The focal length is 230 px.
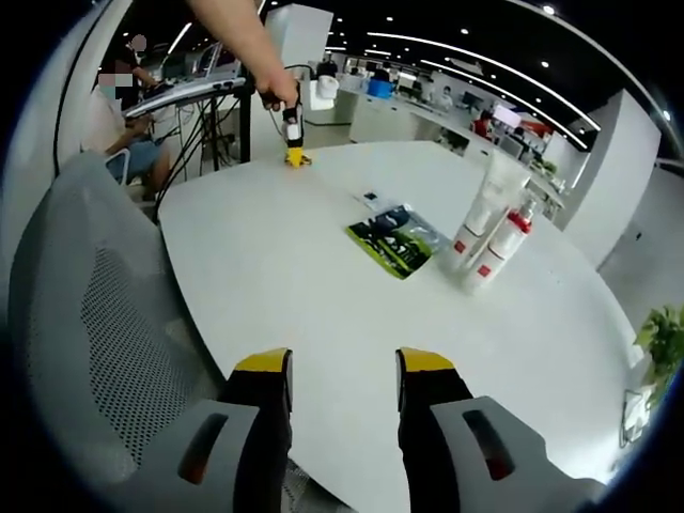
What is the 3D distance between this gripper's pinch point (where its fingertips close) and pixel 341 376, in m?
0.09

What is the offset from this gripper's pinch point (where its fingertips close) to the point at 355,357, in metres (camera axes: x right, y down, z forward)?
(0.000, 0.048, 0.077)

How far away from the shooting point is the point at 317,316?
22.9 centimetres

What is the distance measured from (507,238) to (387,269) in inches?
6.46

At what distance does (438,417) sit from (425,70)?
6217 millimetres

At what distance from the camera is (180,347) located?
0.17 meters

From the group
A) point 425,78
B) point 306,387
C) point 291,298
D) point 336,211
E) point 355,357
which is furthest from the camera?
point 425,78

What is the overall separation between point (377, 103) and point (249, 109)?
244.5 centimetres

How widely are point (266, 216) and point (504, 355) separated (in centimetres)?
40.3

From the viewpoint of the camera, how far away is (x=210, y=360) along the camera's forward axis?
0.559 feet

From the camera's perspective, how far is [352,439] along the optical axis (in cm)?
14.4

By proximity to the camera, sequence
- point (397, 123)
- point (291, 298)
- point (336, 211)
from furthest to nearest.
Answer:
point (397, 123) > point (336, 211) > point (291, 298)

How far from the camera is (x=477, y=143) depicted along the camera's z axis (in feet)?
5.82

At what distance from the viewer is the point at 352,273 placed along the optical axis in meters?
0.28

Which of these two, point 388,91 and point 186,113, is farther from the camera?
point 388,91

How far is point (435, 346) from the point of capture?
22.7cm

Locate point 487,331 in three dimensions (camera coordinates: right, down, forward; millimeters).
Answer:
(198, 110, 252)

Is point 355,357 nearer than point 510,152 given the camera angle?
Yes

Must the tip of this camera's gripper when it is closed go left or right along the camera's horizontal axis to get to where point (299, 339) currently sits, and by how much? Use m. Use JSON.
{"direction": "left", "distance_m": 0.054}

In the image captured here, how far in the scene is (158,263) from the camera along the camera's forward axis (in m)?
0.23

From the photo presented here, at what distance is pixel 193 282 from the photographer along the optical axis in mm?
220

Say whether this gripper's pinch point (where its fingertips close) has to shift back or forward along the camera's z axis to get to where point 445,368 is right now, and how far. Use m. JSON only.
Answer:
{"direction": "back", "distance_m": 0.046}

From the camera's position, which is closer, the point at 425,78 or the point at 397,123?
the point at 397,123

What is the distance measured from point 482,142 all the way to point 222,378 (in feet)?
9.25

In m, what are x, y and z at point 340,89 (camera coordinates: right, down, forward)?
(-0.051, -2.396, 2.697)

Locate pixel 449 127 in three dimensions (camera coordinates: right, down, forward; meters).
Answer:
(1.182, -1.397, 2.057)

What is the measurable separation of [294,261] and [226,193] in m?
0.20
